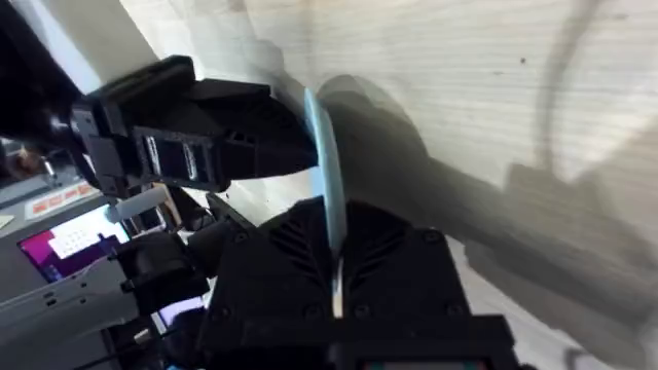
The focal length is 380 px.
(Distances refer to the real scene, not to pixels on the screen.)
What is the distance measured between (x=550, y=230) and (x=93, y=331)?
432mm

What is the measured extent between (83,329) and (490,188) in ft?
1.348

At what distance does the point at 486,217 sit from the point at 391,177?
0.058 meters

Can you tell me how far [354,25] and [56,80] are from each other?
0.613 feet

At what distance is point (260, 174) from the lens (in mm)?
227

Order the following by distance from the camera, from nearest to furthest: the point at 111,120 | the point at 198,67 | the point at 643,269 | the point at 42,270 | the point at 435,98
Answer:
1. the point at 643,269
2. the point at 435,98
3. the point at 111,120
4. the point at 198,67
5. the point at 42,270

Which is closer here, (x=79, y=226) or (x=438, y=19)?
(x=438, y=19)

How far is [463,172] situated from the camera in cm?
16.7

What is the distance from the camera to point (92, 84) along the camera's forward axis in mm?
221

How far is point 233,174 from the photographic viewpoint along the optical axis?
22.2 cm

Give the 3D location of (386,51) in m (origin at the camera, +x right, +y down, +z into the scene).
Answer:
(0.024, -0.058, 0.172)

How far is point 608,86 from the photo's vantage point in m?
0.110

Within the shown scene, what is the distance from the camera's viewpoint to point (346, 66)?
0.198 meters

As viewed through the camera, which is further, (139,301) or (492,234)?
(139,301)

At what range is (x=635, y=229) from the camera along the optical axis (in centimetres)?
12.1

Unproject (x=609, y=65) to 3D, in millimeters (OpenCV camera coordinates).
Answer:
(79, -33, 107)

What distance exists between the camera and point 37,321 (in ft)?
1.155

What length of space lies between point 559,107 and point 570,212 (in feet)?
0.129

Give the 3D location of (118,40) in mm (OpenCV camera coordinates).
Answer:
(-135, -87, 235)

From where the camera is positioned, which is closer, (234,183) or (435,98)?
(435,98)

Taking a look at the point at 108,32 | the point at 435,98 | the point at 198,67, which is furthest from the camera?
the point at 198,67

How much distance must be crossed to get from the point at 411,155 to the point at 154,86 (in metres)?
0.159

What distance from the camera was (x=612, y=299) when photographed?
13.7 centimetres
